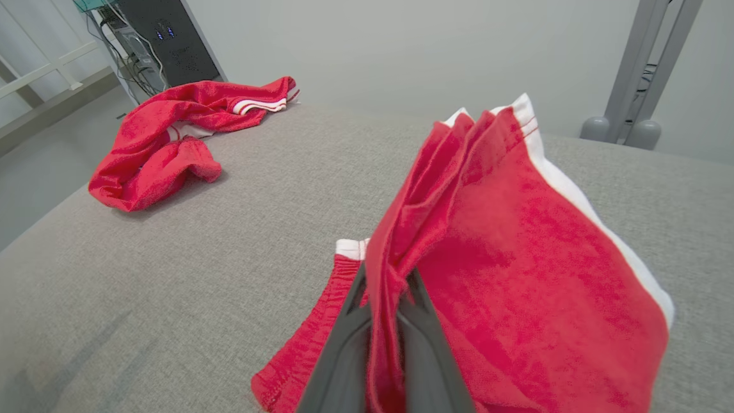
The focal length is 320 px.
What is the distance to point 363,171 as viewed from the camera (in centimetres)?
30.3

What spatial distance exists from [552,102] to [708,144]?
22.4cm

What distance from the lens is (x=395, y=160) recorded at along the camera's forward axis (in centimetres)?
31.2

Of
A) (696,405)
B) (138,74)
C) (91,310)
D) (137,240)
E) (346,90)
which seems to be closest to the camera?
(696,405)

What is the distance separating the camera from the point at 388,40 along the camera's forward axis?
59.3 centimetres

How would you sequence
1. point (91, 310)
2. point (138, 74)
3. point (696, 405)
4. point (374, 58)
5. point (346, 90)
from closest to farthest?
point (696, 405) < point (91, 310) < point (374, 58) < point (346, 90) < point (138, 74)

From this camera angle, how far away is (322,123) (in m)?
0.401

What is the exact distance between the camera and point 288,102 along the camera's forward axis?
19.33 inches

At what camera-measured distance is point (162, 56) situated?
138.4 centimetres

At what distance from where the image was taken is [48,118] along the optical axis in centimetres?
163.4

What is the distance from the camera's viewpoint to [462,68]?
1.810 feet

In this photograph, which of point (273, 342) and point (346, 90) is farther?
point (346, 90)

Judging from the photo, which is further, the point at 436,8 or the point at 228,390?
the point at 436,8

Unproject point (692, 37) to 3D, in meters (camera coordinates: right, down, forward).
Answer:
(0.406, -0.212, 0.361)

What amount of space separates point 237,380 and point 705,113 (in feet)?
2.060

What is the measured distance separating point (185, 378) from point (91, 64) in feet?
7.870

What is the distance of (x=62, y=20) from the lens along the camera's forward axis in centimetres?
159.1

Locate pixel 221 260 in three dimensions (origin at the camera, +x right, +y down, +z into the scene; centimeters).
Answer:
(-11.2, 4.2, 25.0)

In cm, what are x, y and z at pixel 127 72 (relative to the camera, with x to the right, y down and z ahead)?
(-103.8, -58.2, 139.9)

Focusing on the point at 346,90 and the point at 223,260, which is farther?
the point at 346,90

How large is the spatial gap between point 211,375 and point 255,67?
0.847 meters

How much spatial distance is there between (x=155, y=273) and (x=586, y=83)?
588 mm

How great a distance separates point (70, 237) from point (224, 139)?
0.613 ft
